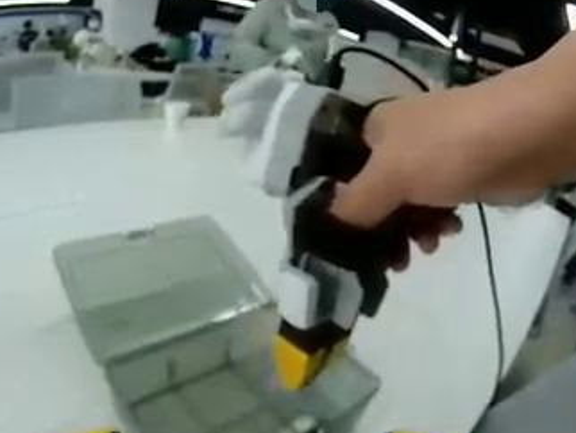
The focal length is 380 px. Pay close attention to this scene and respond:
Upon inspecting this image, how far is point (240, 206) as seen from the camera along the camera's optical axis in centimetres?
62.1

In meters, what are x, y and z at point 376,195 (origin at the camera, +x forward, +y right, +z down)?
(0.173, 0.041, -0.010)

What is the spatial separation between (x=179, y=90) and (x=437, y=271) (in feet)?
8.764

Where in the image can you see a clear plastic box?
[224,417]

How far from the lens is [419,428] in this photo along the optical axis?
0.892 ft

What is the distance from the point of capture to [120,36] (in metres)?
3.845

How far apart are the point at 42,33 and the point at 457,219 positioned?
5140 mm

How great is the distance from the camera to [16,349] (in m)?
0.248

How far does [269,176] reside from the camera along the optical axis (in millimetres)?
197

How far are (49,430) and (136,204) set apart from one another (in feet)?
1.313

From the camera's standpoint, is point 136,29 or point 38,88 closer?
point 38,88

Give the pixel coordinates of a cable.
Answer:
[491, 280]

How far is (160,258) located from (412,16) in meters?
5.212

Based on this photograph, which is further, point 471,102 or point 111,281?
point 111,281

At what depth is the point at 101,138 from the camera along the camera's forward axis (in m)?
0.890

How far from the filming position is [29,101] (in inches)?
35.72

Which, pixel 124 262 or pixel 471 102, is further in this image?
pixel 124 262

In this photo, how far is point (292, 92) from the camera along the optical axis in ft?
0.637

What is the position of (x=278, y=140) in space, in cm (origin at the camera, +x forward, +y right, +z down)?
(19.4, -0.5, -3.9)
